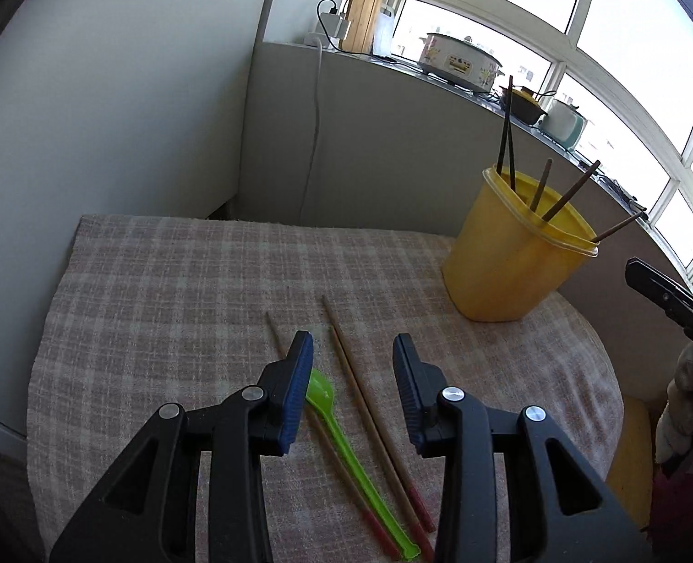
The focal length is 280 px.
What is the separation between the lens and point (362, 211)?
49.2cm

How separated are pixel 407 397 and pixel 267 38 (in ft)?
1.775

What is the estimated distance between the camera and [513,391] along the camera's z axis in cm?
22.9

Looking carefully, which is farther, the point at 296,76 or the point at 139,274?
the point at 296,76

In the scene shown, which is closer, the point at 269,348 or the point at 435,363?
the point at 269,348

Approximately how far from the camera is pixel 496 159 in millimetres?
354

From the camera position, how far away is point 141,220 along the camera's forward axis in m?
0.243

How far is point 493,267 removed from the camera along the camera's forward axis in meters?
0.239

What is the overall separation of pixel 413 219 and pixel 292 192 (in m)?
0.232

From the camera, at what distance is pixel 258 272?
0.249 meters

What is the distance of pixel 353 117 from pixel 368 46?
0.586 m

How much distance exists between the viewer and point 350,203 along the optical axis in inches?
19.30

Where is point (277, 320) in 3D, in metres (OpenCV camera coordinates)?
(-0.056, 0.032, 0.223)

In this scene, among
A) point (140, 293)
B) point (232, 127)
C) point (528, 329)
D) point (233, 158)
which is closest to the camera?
point (140, 293)

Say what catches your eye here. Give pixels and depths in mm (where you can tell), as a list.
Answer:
- grey counter wall (395, 163): 417 mm
- checked cloth (167, 301): 202 mm
- yellow tub (510, 259): 223 mm
- white wall (98, 140)
- green plastic spoon (320, 392): 184 mm

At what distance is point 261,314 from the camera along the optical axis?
0.733ft

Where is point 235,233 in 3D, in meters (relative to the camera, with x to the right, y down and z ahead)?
(-0.114, -0.048, 0.272)

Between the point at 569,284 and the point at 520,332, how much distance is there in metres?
0.272
